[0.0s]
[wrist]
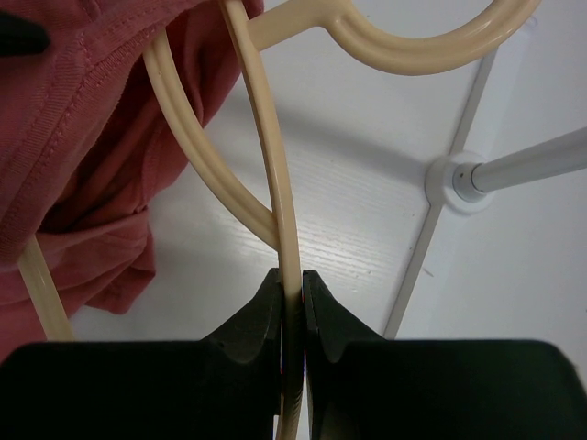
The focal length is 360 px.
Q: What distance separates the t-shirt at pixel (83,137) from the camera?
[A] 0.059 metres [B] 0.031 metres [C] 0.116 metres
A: [C]
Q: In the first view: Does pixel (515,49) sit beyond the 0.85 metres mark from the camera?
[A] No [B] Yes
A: [A]
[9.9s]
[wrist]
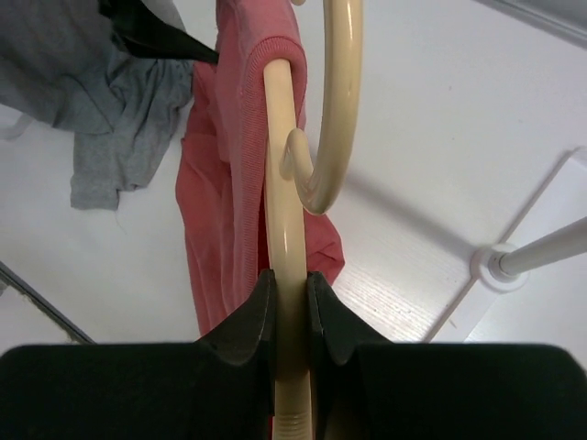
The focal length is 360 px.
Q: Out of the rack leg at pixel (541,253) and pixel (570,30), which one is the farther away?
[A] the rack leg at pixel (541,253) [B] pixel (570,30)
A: [B]
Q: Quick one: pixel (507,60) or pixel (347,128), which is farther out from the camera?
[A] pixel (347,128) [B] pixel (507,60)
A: [B]
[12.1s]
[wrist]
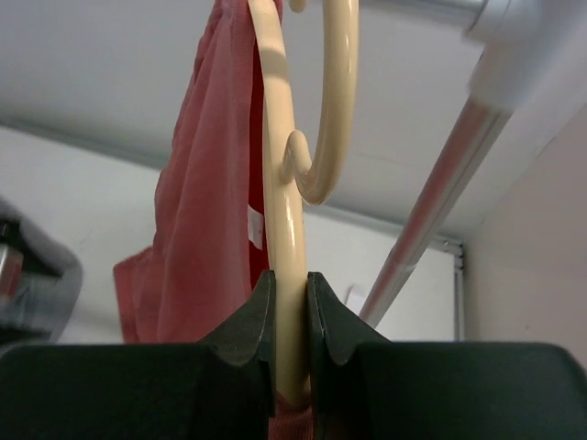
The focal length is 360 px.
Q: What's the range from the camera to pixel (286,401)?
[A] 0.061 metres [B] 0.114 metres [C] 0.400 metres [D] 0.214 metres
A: [B]
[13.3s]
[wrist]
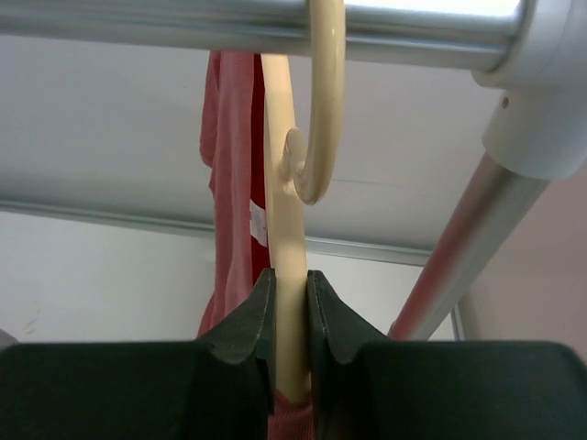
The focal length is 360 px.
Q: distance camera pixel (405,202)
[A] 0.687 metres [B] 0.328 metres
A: [A]
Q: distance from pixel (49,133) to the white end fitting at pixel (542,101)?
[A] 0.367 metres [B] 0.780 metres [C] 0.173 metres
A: [B]
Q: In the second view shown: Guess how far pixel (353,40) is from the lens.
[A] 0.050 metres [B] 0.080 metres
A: [B]
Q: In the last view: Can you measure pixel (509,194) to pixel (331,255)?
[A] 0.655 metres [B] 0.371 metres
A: [A]
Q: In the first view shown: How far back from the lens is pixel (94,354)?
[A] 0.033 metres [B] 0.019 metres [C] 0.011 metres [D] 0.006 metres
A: [A]
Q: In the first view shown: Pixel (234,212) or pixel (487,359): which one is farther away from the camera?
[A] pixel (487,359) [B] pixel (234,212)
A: [B]
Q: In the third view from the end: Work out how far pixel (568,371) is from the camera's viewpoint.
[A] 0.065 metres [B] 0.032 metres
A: [B]
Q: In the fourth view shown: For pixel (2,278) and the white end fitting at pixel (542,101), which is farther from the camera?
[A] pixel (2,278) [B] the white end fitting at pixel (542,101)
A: [A]
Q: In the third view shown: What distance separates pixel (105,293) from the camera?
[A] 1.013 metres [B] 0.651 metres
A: [B]
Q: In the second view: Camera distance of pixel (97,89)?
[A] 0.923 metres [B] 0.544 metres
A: [B]
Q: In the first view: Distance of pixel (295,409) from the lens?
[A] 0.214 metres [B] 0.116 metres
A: [B]
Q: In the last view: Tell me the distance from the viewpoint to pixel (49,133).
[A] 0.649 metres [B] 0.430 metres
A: [A]
